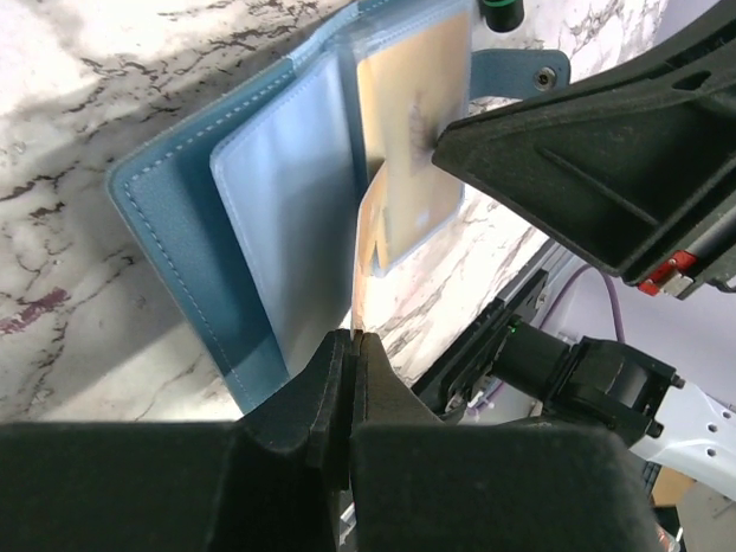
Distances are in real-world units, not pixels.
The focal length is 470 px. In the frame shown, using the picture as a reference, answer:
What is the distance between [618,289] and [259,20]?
676mm

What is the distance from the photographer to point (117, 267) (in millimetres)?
123

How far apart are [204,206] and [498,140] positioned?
10.5 centimetres

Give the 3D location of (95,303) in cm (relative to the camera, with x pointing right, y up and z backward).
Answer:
(-7.2, -0.7, -12.2)

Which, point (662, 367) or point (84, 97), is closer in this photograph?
point (84, 97)

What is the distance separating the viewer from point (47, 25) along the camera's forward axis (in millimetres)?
91

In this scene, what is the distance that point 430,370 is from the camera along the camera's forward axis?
0.374 metres

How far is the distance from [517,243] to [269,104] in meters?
0.320

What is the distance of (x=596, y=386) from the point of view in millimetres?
376

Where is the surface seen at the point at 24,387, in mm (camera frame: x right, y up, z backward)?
(-87, -28, -117)

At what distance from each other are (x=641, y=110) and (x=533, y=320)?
45.3 cm

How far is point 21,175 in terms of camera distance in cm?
9.8

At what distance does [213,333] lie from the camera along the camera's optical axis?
0.426ft

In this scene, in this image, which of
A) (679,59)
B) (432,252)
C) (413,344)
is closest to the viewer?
(679,59)

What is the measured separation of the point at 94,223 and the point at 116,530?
103mm

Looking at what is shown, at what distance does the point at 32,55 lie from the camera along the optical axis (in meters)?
0.091

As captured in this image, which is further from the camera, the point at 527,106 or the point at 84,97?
the point at 527,106

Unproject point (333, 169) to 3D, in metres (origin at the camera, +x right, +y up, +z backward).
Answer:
(-0.011, 0.033, -0.144)

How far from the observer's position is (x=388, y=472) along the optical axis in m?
0.031

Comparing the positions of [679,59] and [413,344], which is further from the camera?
[413,344]

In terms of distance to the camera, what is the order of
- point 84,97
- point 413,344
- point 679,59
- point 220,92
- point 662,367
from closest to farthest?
1. point 84,97
2. point 220,92
3. point 679,59
4. point 413,344
5. point 662,367

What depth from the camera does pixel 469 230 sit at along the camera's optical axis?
0.300m

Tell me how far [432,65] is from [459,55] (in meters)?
0.016
